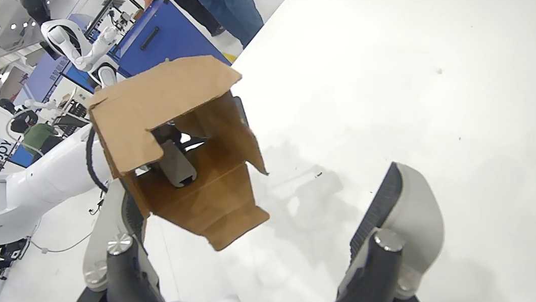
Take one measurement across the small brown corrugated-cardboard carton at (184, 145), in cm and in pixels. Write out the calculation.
True size ≈ 12.8 cm
Endpoints: (154, 67), (223, 247)
Size in pixels = sqrt((223 - 154)^2 + (247 - 67)^2) = 193 px
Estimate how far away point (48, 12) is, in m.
1.956
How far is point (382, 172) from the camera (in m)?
0.302
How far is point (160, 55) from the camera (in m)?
1.265
